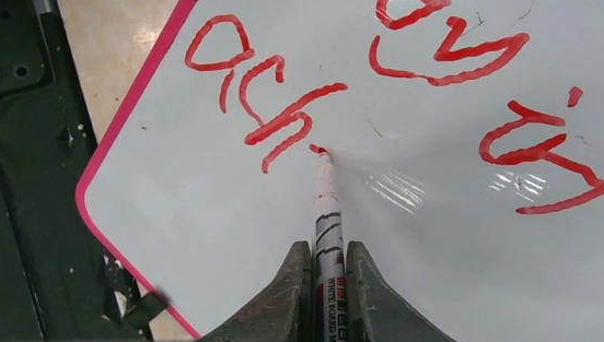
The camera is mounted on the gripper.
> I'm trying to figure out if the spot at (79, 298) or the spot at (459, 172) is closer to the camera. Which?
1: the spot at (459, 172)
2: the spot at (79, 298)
1
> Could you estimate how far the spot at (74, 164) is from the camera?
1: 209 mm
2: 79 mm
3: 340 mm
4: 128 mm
3
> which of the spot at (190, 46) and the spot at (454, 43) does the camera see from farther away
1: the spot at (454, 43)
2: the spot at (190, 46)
2
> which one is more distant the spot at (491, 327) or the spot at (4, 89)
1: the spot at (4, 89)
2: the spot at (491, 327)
1
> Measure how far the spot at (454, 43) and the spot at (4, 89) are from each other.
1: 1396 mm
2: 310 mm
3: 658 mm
2
